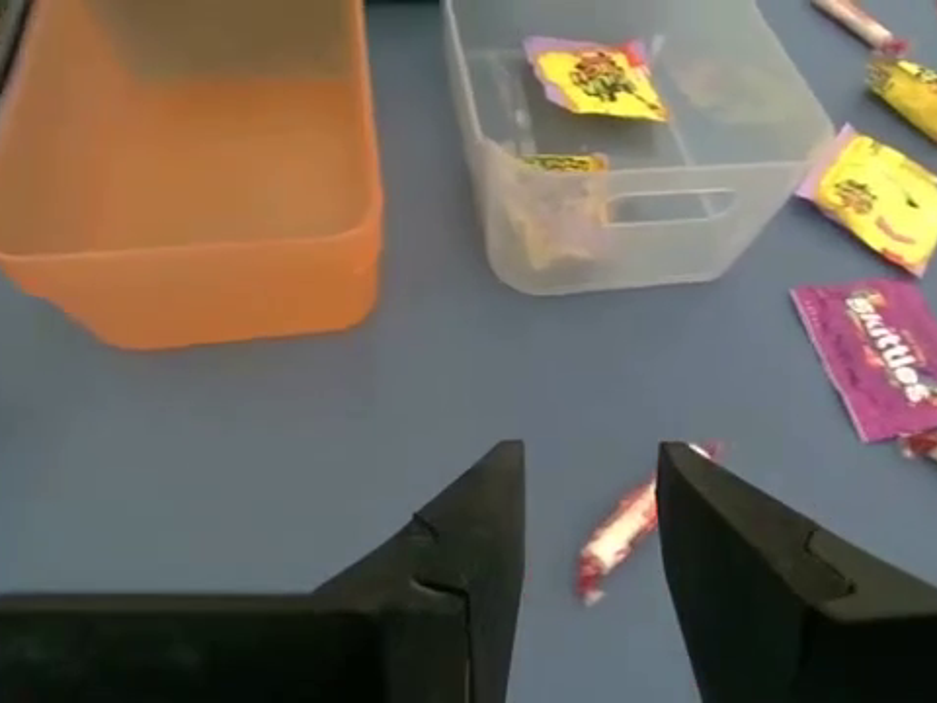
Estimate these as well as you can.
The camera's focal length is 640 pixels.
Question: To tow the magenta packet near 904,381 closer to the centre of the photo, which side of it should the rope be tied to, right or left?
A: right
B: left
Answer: B

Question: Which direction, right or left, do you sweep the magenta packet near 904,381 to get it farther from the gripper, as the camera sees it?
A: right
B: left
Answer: A

